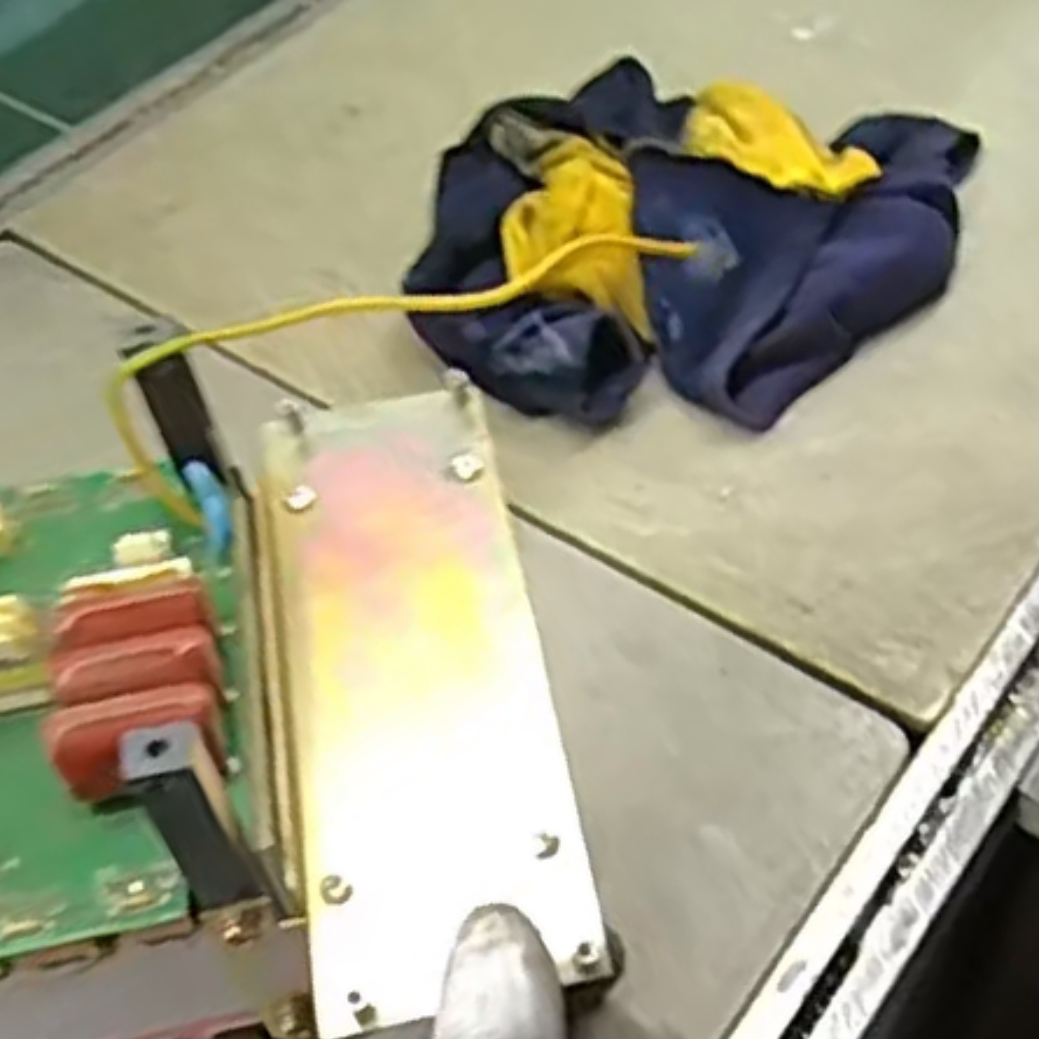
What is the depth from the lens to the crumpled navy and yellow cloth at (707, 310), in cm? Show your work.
Opposite edges: (411, 263), (956, 263)
Actual size across the line of sight ≈ 29.3 cm
Apparent size = 956 - 411 = 545 px
Focal length ≈ 1390 px
Distance from the camera = focal length * actual size / apparent size = 1390 * 29.3 / 545 = 74.7 cm
